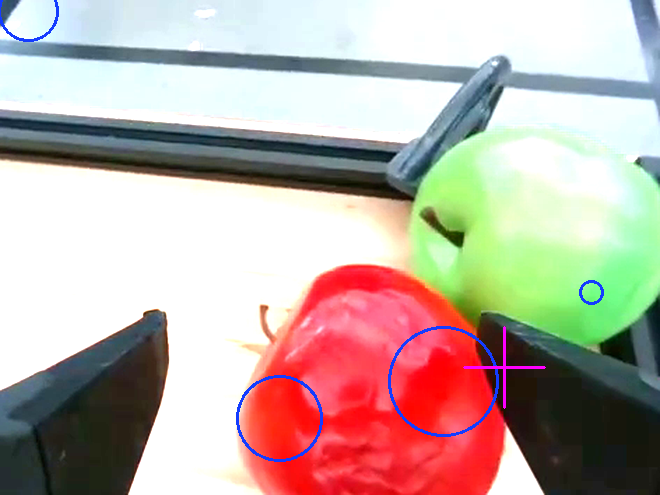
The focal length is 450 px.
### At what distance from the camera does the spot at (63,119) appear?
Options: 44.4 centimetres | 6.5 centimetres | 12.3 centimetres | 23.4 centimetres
23.4 centimetres

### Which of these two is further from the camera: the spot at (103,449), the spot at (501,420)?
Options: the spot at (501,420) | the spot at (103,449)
the spot at (501,420)

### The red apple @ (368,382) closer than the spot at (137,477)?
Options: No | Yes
Yes

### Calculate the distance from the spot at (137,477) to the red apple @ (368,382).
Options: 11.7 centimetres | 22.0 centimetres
11.7 centimetres

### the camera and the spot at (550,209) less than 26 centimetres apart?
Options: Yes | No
Yes

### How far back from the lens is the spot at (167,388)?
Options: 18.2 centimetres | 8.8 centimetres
18.2 centimetres

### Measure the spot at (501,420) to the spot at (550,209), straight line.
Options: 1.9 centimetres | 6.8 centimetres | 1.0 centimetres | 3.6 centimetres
6.8 centimetres

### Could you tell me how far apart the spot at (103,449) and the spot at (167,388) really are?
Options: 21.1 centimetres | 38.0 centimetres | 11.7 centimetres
11.7 centimetres

